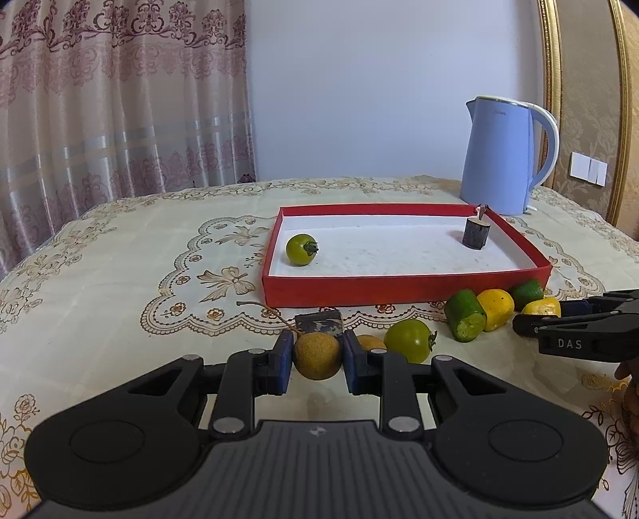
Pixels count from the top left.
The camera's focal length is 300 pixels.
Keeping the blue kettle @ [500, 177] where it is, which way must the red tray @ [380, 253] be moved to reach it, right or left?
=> right
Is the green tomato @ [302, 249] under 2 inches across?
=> yep
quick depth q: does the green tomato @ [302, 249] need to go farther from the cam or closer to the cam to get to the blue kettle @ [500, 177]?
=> farther
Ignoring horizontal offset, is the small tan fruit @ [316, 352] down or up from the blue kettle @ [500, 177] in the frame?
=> down
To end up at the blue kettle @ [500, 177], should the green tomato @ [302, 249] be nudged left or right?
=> right
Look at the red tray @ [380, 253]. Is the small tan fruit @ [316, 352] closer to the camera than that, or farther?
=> closer
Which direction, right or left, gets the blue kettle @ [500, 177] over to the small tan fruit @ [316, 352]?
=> left
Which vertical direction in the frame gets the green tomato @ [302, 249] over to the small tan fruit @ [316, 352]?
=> down
